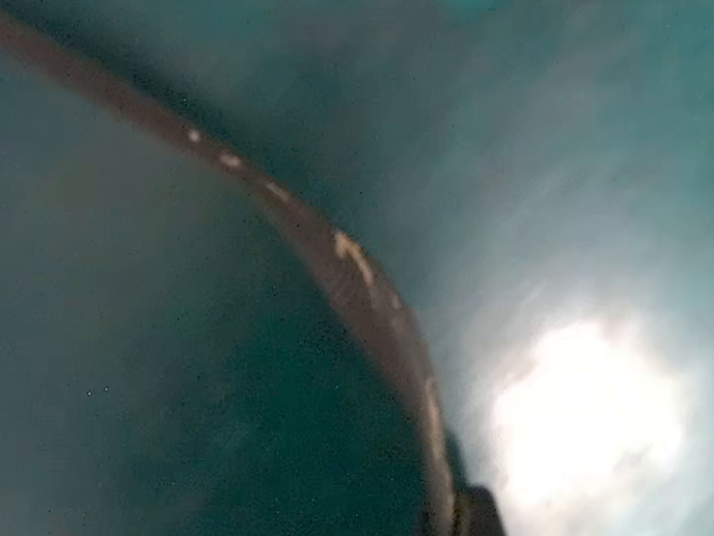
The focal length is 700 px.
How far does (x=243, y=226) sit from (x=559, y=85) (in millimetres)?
45

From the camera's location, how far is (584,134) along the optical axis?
9.2 cm

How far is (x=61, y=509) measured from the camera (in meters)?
0.098

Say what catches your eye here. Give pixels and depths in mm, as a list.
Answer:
- black ribbon (158, 114): 87 mm

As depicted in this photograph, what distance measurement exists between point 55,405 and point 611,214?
7.5 centimetres

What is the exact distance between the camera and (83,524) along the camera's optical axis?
0.099 metres

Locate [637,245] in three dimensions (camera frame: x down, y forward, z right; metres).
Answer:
(-0.003, 0.096, 0.040)

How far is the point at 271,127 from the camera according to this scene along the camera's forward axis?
8.9 centimetres

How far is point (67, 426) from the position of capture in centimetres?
9.6

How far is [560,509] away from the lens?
103 millimetres

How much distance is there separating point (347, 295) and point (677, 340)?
49 mm

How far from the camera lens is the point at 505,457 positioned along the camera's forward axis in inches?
3.97

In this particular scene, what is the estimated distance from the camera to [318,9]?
3.38 inches

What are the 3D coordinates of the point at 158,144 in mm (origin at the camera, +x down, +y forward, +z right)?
(-15, 88, -24)
